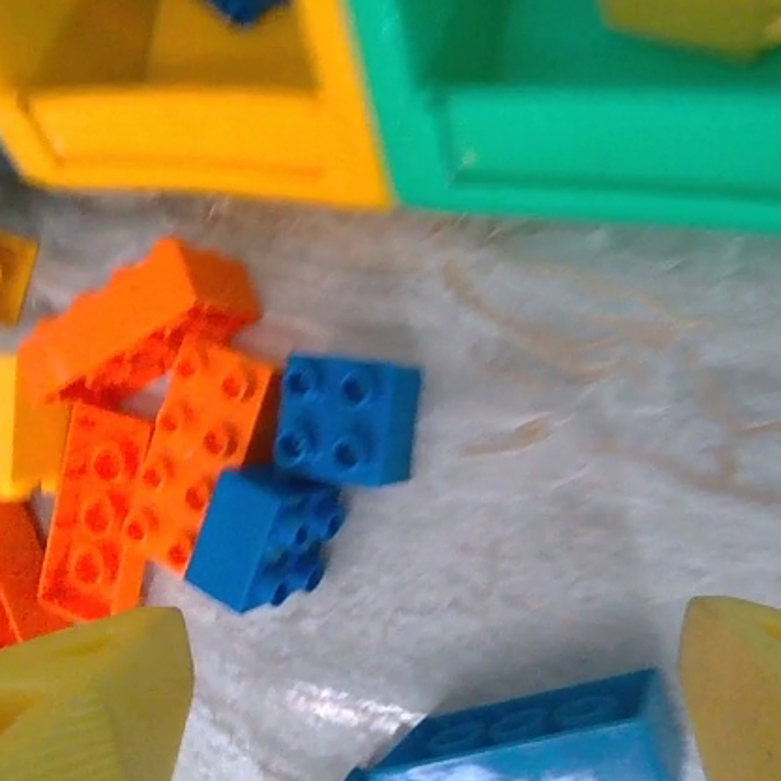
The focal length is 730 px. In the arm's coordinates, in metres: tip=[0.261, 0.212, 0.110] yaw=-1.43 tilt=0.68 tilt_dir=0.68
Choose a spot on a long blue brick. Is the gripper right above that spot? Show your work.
Long blue brick: at (519, 763)
Where the gripper would land: (585, 547)
Error right in the picture ≈ -0.010 m
Error up in the picture ≈ -0.041 m
Picture right, in the arm's axes = (cos(yaw), sin(yaw)) = (cos(-1.43), sin(-1.43)) = (0.140, -0.990)
Picture up, in the arm's axes = (-sin(yaw), cos(yaw)) = (0.990, 0.140)
Move = error right × picture right + error up × picture up = -0.010 × (0.140, -0.990) + (-0.041) × (0.990, 0.140) = (-0.042, 0.004) m
Goal = tip + move = (0.261, 0.212) + (-0.042, 0.004) = (0.219, 0.216) m
Length of the move = √((-0.042)² + 0.004²) = 0.042 m
Lined up (within 0.02 m)? 0.042 ≥ 0.02, so no
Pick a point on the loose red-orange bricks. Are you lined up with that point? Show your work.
Loose red-orange bricks: at (201, 454)
Where the gripper would land: (585, 547)
Error right in the picture ≈ -0.098 m
Error up in the picture ≈ 0.025 m
Picture right, in the arm's axes = (cos(yaw), sin(yaw)) = (cos(-1.43), sin(-1.43)) = (0.140, -0.990)
Picture up, in the arm's axes = (-sin(yaw), cos(yaw)) = (0.990, 0.140)
Move = error right × picture right + error up × picture up = -0.098 × (0.140, -0.990) + 0.025 × (0.990, 0.140) = (0.011, 0.101) m
Goal = tip + move = (0.261, 0.212) + (0.011, 0.101) = (0.272, 0.313) m
Length of the move = √(0.011² + 0.101²) = 0.102 m
Lined up (within 0.02 m)? 0.102 ≥ 0.02, so no
